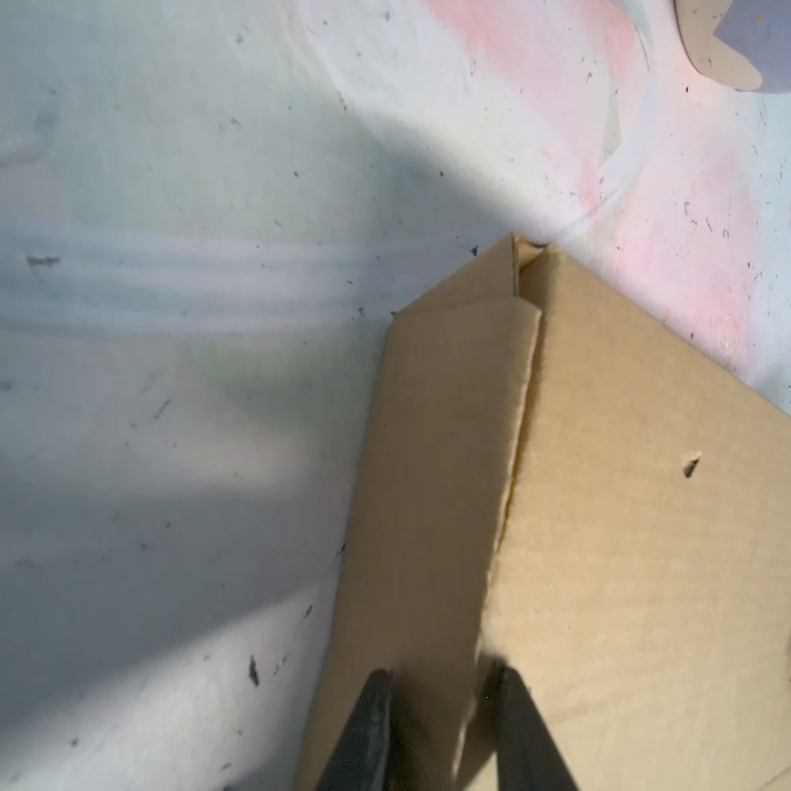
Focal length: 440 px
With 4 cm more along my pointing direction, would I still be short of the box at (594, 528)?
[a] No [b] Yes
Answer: a
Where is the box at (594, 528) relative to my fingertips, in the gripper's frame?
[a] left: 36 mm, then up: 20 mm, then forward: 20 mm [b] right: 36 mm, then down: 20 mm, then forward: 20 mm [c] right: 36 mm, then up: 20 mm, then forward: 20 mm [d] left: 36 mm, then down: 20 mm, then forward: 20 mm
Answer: c
